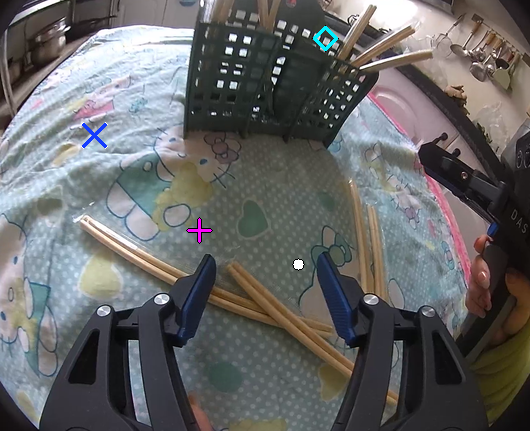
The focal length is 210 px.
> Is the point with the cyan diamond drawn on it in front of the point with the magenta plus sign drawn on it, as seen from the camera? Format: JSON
{"answer": false}
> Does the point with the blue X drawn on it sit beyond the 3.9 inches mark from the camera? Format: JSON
{"answer": true}
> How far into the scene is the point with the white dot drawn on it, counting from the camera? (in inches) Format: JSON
{"answer_in": 5.8}
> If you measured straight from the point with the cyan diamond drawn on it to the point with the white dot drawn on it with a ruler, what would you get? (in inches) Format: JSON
{"answer_in": 9.6}
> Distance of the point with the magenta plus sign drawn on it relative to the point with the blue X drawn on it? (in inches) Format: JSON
{"answer_in": 5.7}
